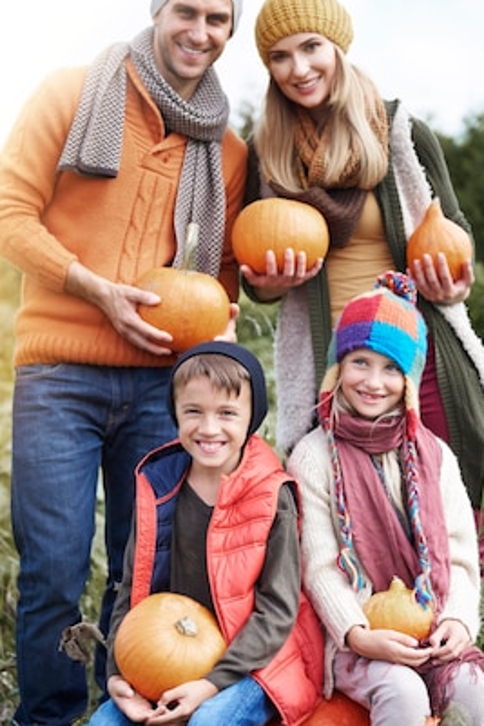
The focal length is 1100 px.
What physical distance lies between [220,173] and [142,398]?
64cm

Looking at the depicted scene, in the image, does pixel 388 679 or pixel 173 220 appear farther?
pixel 173 220

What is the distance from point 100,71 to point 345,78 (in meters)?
0.64

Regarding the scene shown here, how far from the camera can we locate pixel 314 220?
2.83 m

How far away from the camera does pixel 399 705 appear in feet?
7.39

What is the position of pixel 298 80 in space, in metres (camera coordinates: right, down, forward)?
(0.14, -0.71, 2.80)

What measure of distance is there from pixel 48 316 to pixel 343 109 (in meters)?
0.94

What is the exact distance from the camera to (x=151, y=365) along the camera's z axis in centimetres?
294

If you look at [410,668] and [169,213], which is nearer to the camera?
[410,668]

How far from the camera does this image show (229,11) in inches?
112

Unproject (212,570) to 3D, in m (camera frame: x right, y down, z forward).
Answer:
(-0.06, 0.46, 2.42)

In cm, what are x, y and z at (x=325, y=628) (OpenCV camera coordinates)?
(19, 61, 248)

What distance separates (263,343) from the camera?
354 inches

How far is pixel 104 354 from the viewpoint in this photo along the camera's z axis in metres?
2.89

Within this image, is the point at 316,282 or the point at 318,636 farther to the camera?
the point at 316,282

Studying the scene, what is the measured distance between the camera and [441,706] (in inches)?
92.7

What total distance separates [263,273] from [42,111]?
71 centimetres

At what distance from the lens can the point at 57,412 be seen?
113 inches

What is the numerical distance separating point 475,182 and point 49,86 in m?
11.5

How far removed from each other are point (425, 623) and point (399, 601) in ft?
0.24

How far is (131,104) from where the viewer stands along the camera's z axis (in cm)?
292
